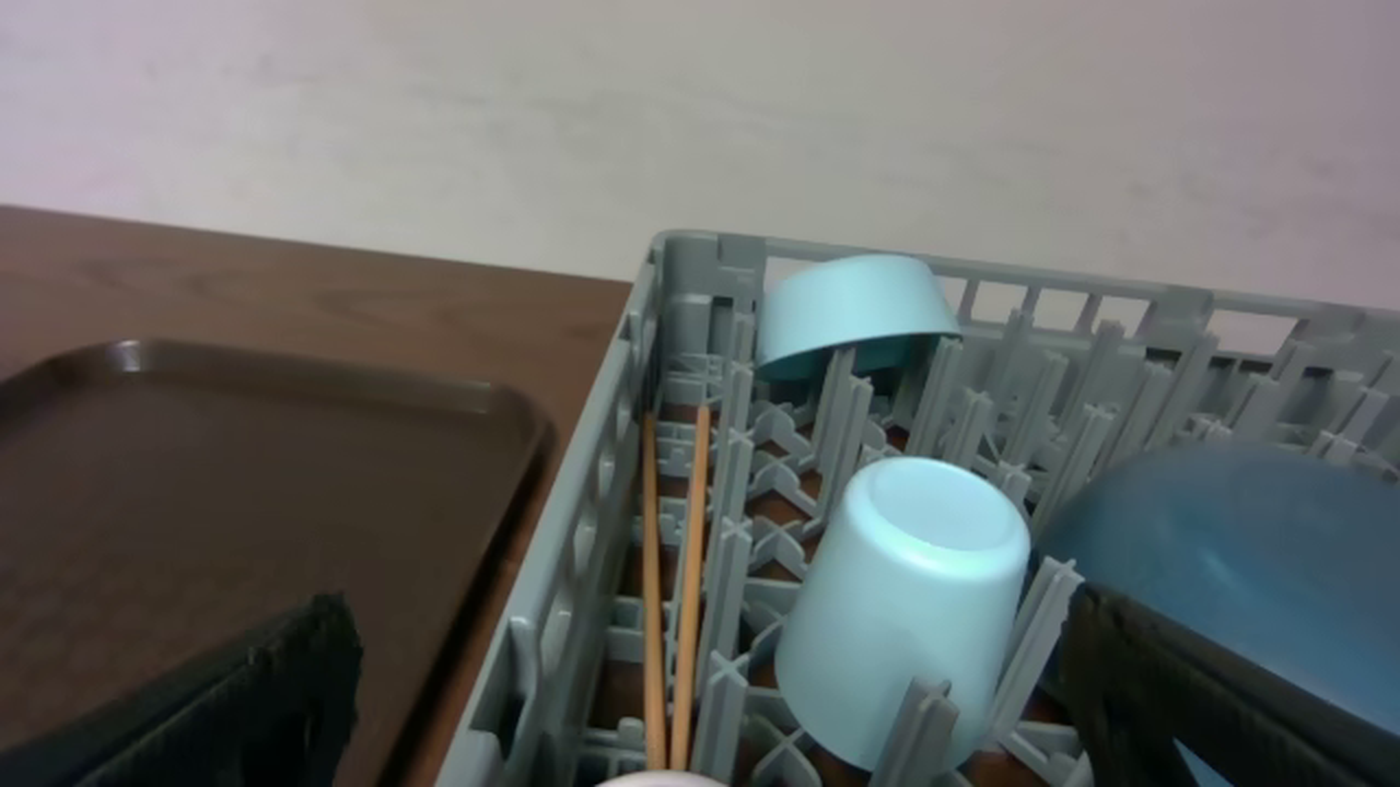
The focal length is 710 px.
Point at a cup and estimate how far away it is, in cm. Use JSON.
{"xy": [902, 615], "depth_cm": 20.5}
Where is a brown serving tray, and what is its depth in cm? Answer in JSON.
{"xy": [230, 479], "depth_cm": 35.7}
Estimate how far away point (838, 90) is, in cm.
53.3
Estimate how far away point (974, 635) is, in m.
0.205
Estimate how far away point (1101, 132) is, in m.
0.527
